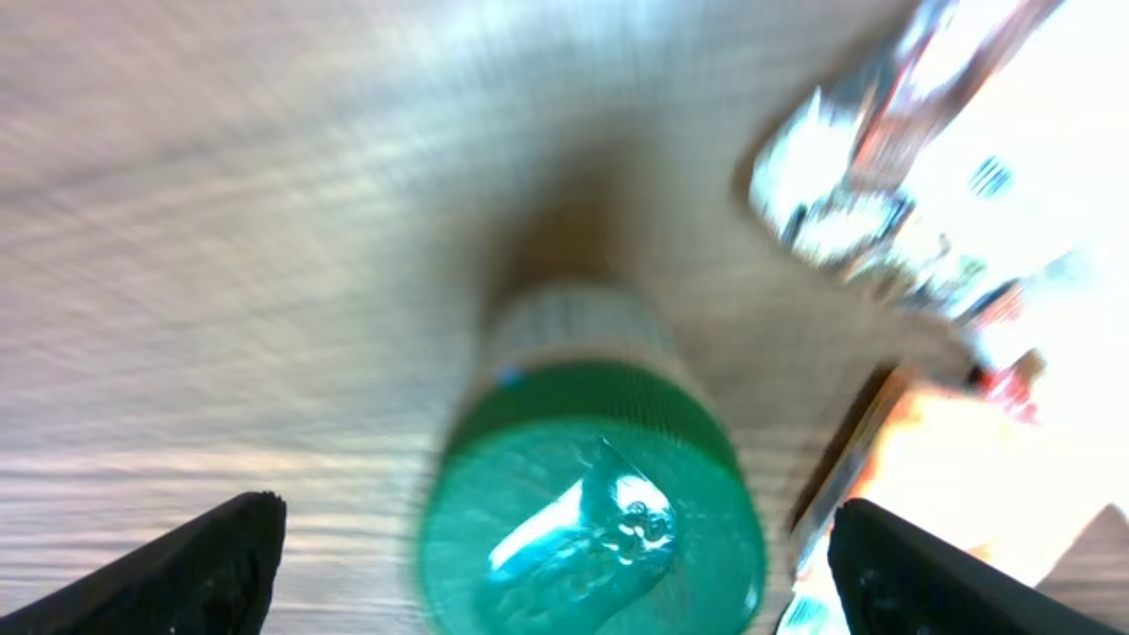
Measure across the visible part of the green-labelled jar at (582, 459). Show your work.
Real size ≈ 5.1 cm
Edge pixels: (443, 459), (734, 459)
Size in pixels = 734 − 443 = 291 px
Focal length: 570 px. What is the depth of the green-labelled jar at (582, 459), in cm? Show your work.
Depth = focal length × real size ÷ size in pixels = 570 × 5.1 ÷ 291 = 10.0 cm
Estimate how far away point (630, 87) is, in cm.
15.5
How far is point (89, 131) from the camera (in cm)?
16.2
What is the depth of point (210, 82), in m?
0.157
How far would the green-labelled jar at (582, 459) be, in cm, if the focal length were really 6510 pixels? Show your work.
Depth = focal length × real size ÷ size in pixels = 6510 × 5.1 ÷ 291 = 114.1 cm
